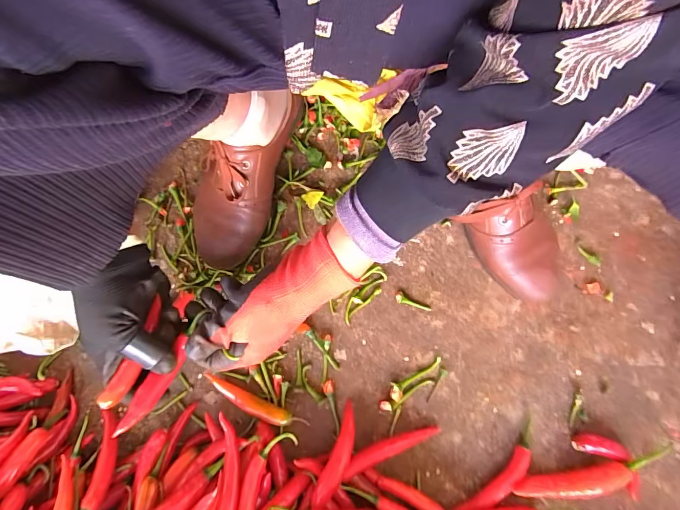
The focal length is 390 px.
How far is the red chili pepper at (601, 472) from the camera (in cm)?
36.9
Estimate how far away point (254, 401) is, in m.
0.395
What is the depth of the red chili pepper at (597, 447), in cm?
37.6
